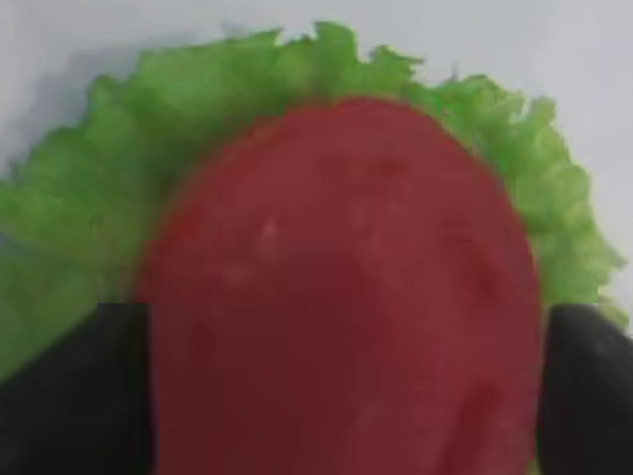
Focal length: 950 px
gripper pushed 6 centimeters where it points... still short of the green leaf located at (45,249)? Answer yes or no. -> No
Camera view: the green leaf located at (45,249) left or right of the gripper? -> left
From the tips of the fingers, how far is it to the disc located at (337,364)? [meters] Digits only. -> 0.003
